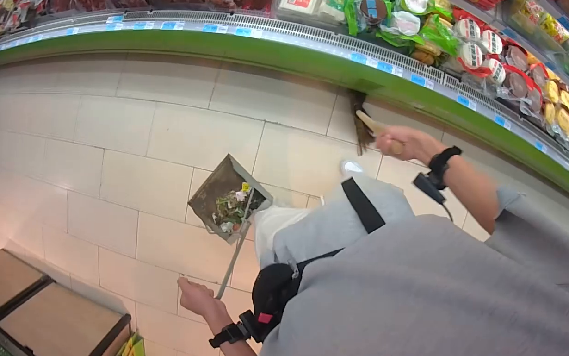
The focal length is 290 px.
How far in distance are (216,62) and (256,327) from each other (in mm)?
1265

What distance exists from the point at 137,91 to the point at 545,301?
1787mm

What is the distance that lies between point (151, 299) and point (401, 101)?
1783mm

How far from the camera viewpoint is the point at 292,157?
1.385 metres

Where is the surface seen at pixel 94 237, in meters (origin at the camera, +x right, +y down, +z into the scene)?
(-1.233, 0.327, 1.517)

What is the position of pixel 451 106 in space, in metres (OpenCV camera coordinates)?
(0.658, -0.311, 0.987)

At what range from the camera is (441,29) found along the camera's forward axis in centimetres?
77.6

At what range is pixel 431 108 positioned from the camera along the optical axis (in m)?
1.068

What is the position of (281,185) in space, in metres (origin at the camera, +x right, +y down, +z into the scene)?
(-0.016, 0.037, 1.404)

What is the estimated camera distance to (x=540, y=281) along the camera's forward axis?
0.444 feet

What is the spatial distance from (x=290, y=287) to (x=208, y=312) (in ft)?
0.652

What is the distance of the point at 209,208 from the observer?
1.148m

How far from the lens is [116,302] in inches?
61.98

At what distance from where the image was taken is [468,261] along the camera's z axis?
206 mm

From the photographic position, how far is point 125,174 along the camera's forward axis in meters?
1.488

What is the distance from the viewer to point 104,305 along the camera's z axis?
156.3 centimetres
